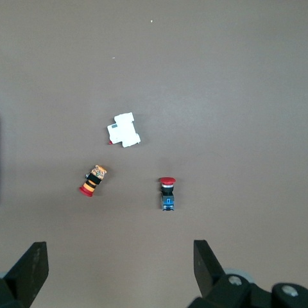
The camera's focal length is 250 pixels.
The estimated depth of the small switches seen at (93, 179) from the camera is 59.8 cm.
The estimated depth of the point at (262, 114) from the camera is 64.5 cm.
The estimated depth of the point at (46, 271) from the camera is 14.0 cm.
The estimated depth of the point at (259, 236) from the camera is 67.4 cm.
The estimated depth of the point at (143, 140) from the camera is 62.8 cm.
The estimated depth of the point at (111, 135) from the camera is 58.7 cm.
